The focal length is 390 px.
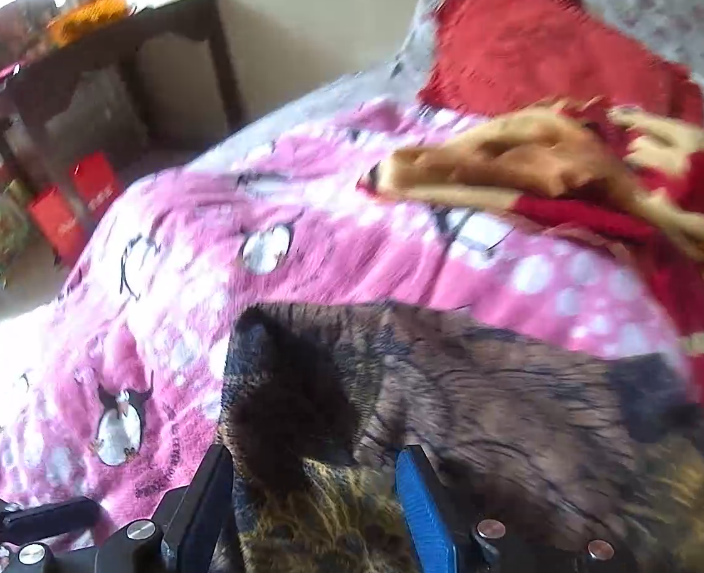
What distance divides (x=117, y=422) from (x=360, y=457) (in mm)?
137

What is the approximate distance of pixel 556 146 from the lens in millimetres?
184

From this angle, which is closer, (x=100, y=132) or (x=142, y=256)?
(x=142, y=256)

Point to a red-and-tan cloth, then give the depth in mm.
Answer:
(619, 181), 159 mm

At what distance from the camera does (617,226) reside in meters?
0.16

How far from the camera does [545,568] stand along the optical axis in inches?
2.31

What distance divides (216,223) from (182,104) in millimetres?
1784

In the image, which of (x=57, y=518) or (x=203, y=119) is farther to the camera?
(x=203, y=119)

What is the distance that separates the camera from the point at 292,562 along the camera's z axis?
0.348 ft

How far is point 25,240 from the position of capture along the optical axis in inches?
53.84

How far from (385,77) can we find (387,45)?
0.50 m

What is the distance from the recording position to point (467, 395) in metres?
0.12

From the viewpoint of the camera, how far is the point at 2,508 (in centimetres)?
10.7

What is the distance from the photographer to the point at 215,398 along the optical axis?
0.17 m

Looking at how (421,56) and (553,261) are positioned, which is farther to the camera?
(421,56)

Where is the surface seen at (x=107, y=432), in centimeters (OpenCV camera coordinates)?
(-13.1, 7.4, 16.6)

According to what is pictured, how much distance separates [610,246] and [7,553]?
378 millimetres

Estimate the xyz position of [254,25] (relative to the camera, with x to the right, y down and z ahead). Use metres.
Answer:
(-0.317, -0.993, 1.170)

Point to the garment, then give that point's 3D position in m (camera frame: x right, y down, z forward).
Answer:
(318, 539), at (-0.010, 0.085, 0.111)
